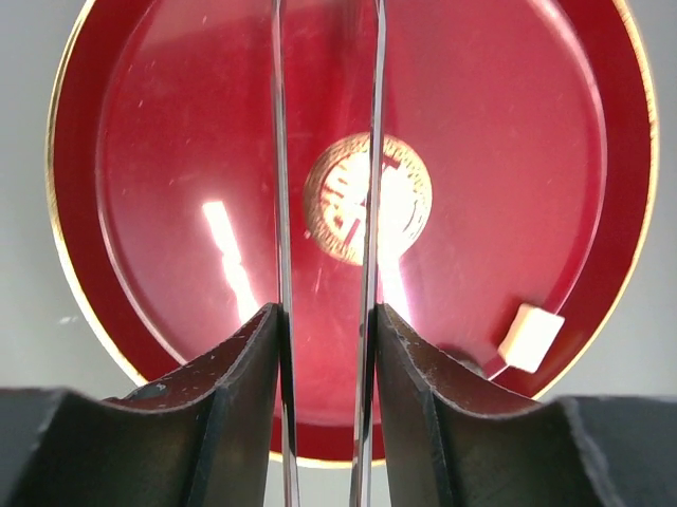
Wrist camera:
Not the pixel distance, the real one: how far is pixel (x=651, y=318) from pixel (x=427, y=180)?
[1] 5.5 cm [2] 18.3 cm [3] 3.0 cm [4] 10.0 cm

2

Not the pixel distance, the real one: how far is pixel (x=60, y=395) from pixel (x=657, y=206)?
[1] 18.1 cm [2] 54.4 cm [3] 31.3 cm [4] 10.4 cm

3

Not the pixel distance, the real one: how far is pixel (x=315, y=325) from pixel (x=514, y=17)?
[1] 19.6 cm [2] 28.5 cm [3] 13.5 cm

1

